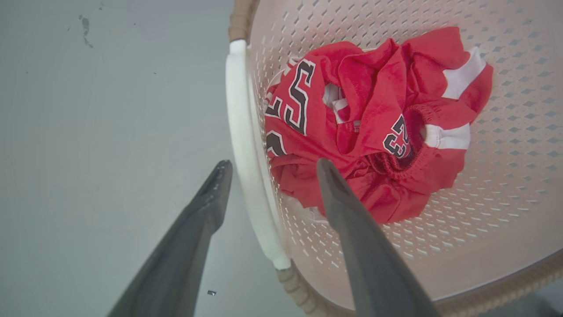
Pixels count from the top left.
(1) Camera distance of pixel (503, 82)?
Solution: Roughly 0.229 metres.
(2) In this picture, how far from the camera is pixel (75, 71)?
Solution: Estimated at 0.263 metres.
(3) What's the camera's distance to pixel (170, 219)?
Solution: 0.271 metres, roughly.
(4) What's the z-distance of pixel (68, 281) from the camera?
Solution: 0.265 metres from the camera.
(5) is the camera less than 0.6 metres away from pixel (166, 124)
Solution: Yes.
(6) What distance separates pixel (128, 217) from the camera?
Solution: About 0.269 metres.
